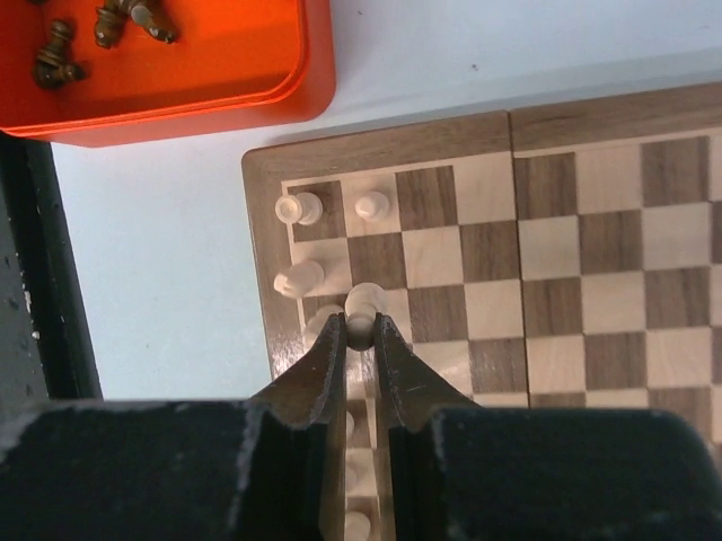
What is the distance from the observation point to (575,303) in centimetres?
22.3

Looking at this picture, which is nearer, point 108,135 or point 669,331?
point 669,331

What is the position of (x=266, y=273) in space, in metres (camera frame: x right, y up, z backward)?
(-0.056, 0.000, -0.251)

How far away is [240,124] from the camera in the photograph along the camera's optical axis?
250 millimetres

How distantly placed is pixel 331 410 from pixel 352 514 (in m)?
0.211

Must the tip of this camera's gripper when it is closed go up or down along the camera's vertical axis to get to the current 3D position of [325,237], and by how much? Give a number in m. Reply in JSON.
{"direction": "up", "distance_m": 0.036}

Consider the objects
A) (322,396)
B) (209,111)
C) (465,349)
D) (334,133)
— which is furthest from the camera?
(334,133)

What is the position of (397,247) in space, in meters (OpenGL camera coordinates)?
(0.017, 0.014, -0.234)

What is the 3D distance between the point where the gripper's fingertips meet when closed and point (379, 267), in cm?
9.1

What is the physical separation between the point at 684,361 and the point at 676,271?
4.6 centimetres

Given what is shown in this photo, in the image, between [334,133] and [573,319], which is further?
[334,133]

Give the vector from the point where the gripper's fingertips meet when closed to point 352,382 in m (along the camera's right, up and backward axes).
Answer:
(-0.006, -0.045, -0.101)

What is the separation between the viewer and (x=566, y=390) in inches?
9.05

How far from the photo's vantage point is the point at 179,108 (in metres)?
0.212

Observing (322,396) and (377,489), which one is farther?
(377,489)

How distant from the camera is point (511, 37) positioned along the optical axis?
23.3 centimetres

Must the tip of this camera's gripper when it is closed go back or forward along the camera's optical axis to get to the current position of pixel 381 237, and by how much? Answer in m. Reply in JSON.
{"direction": "forward", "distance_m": 0.086}

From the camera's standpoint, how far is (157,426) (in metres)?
0.034

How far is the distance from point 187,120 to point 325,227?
0.294ft

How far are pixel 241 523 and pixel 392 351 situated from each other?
71mm

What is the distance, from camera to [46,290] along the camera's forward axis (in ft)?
1.031

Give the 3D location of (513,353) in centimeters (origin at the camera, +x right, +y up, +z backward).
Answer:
(7.8, -4.2, -23.2)

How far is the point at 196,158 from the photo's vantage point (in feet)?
0.899

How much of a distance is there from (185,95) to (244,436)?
27.7cm

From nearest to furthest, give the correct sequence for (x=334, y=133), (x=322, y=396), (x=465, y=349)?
(x=322, y=396)
(x=465, y=349)
(x=334, y=133)

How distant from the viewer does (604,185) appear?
21.3cm

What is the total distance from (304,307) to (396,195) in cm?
8.1
